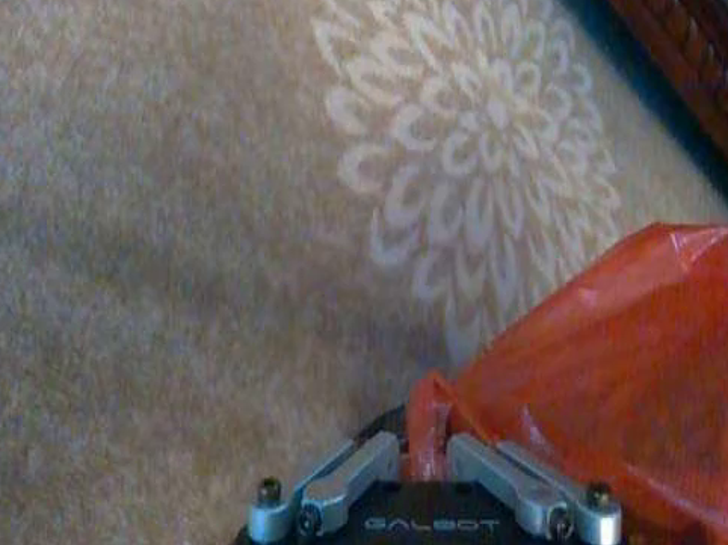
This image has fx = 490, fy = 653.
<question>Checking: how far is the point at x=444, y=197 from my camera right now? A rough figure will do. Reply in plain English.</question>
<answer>Along the camera's viewing axis, the point at x=444, y=197 is 47 centimetres out.</answer>
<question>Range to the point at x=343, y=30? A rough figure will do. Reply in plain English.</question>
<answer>Along the camera's viewing axis, the point at x=343, y=30 is 44 centimetres out.</answer>
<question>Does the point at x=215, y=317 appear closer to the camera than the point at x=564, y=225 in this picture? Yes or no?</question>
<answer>Yes</answer>
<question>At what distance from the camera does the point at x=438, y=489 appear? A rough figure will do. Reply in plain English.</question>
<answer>The estimated depth of the point at x=438, y=489 from the camera is 14 centimetres.</answer>
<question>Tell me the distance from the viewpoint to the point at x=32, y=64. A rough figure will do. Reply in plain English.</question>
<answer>The point at x=32, y=64 sits 31 centimetres from the camera.</answer>
